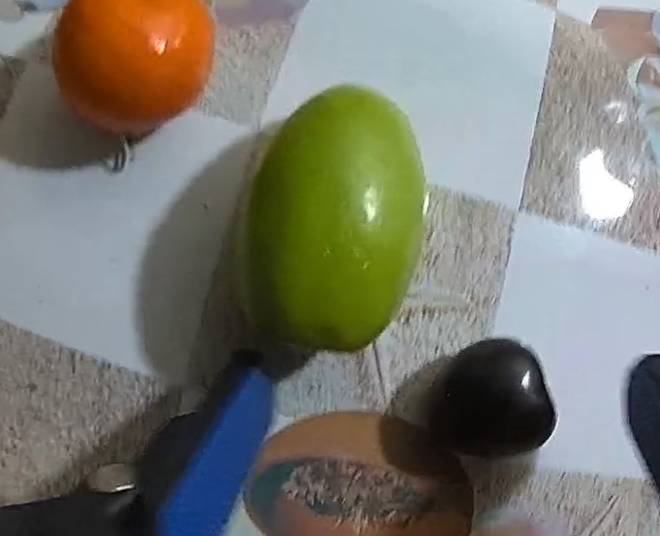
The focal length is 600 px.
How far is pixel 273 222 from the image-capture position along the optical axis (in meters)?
0.104

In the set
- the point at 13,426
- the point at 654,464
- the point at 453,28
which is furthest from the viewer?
the point at 453,28

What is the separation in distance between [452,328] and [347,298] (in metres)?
0.041

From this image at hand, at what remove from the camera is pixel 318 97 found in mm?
113

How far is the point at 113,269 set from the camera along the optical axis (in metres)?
0.130

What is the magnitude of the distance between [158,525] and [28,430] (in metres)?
0.069

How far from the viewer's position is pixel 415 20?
0.143 m

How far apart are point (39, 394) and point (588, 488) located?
13.3cm

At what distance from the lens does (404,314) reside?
0.135 m

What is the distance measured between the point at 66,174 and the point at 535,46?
0.410ft

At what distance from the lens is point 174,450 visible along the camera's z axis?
0.087 metres

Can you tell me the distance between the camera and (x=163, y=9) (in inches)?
4.26

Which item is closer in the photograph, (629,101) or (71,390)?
(71,390)

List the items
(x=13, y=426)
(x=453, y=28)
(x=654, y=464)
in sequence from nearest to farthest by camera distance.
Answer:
1. (x=654, y=464)
2. (x=13, y=426)
3. (x=453, y=28)

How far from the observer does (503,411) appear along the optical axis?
0.376 feet

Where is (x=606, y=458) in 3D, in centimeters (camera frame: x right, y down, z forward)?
(6.7, 5.0, 13.4)

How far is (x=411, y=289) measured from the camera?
136mm

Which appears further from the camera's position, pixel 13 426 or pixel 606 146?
pixel 606 146

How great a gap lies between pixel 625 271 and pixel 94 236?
0.430 feet

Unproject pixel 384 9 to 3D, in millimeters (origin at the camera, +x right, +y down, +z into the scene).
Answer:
(12, -66, 142)

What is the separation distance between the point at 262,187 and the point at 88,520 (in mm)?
65

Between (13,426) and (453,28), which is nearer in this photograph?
(13,426)

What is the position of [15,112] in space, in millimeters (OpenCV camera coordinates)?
(-81, -35, 132)
